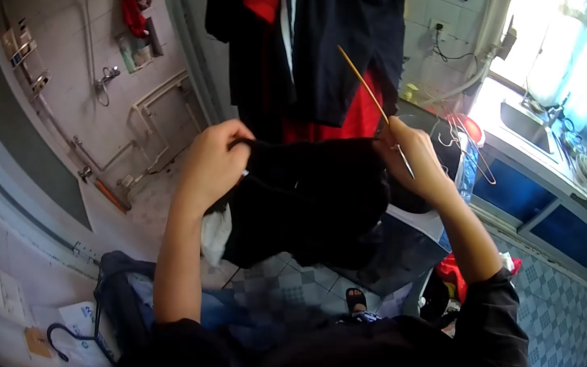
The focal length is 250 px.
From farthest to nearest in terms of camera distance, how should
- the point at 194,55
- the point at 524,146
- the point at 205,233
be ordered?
1. the point at 524,146
2. the point at 194,55
3. the point at 205,233

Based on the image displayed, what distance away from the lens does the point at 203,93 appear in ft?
2.001

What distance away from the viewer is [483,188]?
4.010ft

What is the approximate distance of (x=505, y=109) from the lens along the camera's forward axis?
3.323ft

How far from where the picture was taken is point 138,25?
114.1cm

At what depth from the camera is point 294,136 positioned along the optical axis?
1.625 ft

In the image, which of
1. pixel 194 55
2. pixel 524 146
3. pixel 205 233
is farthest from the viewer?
pixel 524 146

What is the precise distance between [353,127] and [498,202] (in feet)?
4.712

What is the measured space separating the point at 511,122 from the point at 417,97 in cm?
66.8

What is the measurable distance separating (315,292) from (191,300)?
3.805ft

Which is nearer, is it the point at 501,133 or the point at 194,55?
the point at 194,55

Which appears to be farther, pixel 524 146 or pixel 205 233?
pixel 524 146

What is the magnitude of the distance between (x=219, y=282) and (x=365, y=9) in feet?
5.035

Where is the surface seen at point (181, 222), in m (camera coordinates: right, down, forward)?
(-0.122, 0.043, 0.246)

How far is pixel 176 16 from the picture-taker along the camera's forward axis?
424 mm

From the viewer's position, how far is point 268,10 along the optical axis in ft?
0.932

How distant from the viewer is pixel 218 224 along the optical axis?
0.343m

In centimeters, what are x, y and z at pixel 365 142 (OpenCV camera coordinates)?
(10.1, -5.7, 33.4)

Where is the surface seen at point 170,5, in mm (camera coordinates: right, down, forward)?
(-291, -392, 401)

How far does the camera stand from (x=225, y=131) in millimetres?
274

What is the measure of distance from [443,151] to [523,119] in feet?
3.000

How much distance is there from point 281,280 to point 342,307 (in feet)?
1.243
